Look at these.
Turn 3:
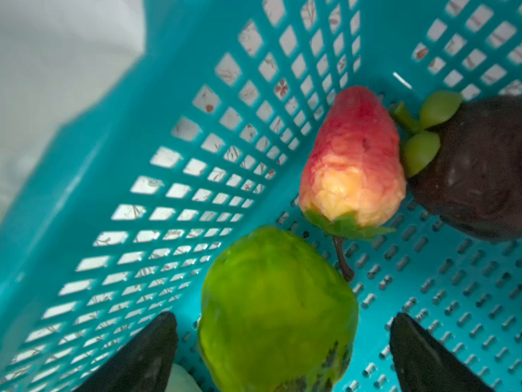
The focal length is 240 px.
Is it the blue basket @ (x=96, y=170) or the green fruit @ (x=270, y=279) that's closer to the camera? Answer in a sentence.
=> The blue basket is closer.
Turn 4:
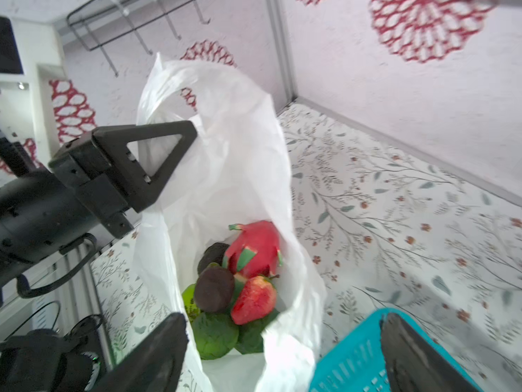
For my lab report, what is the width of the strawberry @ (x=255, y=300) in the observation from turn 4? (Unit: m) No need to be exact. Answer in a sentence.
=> That'd be about 0.05m.
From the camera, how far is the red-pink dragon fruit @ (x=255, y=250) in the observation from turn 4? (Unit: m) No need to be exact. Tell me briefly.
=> Roughly 0.39m.
